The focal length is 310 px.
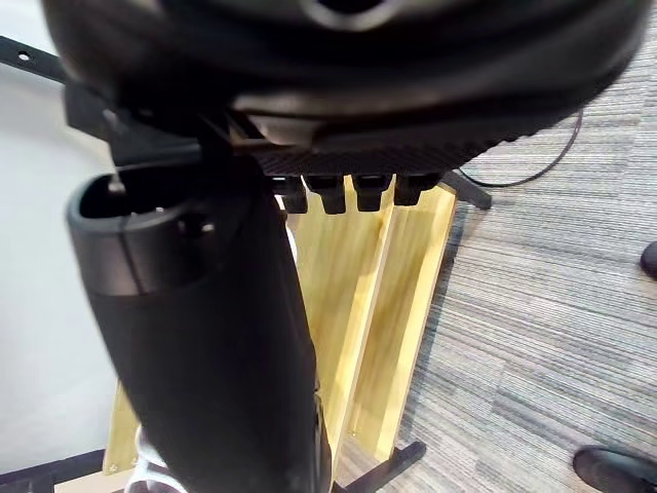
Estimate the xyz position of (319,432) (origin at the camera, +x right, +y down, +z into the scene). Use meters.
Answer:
(-0.004, 0.046, 0.079)

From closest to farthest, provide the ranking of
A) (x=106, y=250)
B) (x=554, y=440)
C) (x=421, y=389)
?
(x=106, y=250)
(x=554, y=440)
(x=421, y=389)

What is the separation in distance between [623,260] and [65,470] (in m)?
0.869

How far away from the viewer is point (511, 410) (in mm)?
558

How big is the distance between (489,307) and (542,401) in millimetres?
173

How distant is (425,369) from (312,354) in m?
0.673

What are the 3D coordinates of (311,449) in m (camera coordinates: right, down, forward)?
(-0.005, 0.044, 0.069)

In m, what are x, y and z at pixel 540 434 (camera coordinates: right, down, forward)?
(0.349, 0.313, 0.526)

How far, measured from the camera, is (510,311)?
57.7 cm

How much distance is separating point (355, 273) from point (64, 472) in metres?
0.483

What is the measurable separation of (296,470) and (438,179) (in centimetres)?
8.8

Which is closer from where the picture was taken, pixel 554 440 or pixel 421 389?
pixel 554 440

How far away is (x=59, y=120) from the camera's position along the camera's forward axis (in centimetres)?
36.5

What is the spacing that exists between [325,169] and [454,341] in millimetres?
654

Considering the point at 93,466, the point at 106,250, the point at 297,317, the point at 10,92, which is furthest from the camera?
the point at 93,466

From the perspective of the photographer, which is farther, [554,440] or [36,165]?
[554,440]

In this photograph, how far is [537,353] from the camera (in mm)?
542

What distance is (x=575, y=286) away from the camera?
51.8cm

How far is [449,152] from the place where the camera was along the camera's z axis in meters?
0.063

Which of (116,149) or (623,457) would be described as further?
(623,457)

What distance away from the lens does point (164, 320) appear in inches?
1.71

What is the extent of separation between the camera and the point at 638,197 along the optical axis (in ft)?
1.556

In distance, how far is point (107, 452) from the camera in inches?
17.05
